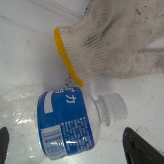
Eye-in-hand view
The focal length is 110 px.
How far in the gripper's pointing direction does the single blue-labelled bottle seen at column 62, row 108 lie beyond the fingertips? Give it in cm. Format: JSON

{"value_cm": 1.6}

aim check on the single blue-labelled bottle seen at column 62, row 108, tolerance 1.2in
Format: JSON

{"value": true}

